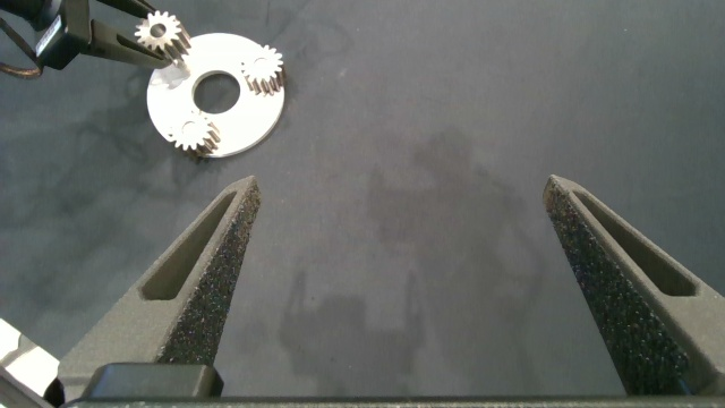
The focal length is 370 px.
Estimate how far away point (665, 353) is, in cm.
7.2
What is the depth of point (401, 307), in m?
0.35
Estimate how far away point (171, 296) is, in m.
0.08
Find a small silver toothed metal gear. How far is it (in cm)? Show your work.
Pixel: (195, 137)
Edge pixels: (183, 150), (211, 122)
Apparent size = sqrt((211 - 183)**2 + (150 - 122)**2) = 40 px
Actual size ~ 3.9 cm
Depth = focal length * actual size / apparent size = 370 * 3.9 / 40 = 36.1 cm
